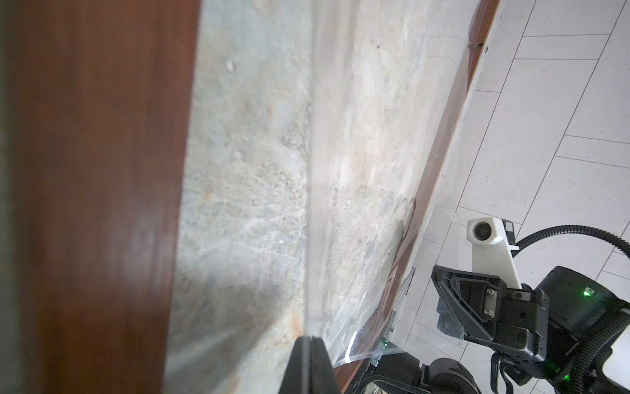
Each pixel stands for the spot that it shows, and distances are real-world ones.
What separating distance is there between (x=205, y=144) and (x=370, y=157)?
9.9cm

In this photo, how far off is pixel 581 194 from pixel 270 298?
659mm

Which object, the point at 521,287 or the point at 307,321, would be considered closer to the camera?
the point at 307,321

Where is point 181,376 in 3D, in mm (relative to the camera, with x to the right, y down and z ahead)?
(-38, 48, 63)

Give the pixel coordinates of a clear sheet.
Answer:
(362, 134)

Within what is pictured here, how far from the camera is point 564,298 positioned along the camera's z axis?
280 mm

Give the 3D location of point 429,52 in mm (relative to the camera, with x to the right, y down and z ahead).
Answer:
(75, -89, 165)

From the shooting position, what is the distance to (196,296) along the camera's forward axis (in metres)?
0.060

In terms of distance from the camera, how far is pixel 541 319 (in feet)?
0.782

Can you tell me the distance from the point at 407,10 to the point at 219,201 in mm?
121

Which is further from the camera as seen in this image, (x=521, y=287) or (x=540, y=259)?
(x=540, y=259)

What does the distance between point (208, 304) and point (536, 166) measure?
26.09 inches

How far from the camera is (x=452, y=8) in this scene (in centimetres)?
17.9

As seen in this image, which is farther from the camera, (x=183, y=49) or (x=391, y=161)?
(x=391, y=161)

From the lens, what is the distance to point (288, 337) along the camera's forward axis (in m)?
0.113

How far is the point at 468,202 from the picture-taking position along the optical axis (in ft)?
1.863

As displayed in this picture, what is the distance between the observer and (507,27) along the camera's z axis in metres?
0.522

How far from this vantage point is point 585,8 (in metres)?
0.471
